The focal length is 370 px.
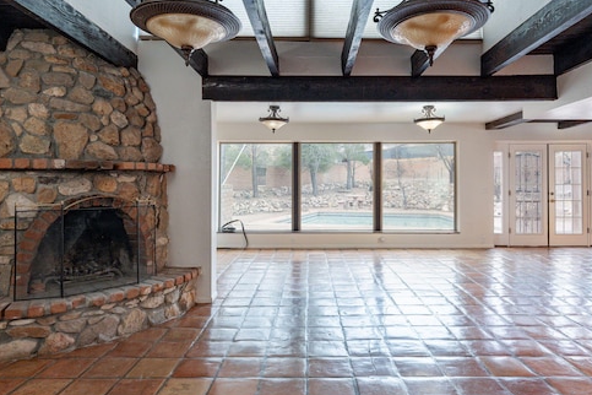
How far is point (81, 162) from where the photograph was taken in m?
3.28

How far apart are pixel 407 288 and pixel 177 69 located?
3719 millimetres

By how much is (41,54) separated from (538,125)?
804 centimetres

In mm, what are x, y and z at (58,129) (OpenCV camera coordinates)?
(-2074, -600, 3280)

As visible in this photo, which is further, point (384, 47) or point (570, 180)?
point (570, 180)

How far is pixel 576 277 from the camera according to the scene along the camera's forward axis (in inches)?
196

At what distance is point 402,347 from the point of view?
2.97 meters

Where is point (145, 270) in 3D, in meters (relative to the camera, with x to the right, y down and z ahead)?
(-1.52, 0.73, 3.81)

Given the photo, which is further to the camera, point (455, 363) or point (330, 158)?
point (330, 158)

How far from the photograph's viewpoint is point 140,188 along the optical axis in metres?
3.82

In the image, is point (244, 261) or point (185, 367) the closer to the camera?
point (185, 367)

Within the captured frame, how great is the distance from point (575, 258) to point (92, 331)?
282 inches

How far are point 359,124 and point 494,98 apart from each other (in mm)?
3215

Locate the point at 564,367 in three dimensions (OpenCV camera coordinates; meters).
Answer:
(1.93, 1.21, 2.63)

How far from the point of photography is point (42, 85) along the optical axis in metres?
3.24

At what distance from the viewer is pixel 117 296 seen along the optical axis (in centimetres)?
323

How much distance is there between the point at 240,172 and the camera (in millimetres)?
7667

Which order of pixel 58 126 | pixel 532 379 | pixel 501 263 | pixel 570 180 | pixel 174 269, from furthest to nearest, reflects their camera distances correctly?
pixel 570 180 > pixel 501 263 > pixel 174 269 > pixel 58 126 > pixel 532 379

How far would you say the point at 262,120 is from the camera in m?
5.48

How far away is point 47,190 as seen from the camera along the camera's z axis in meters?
3.22

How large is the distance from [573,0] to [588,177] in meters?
6.01

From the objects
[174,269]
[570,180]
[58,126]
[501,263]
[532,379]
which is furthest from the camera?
[570,180]

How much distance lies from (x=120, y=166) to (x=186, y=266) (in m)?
1.33
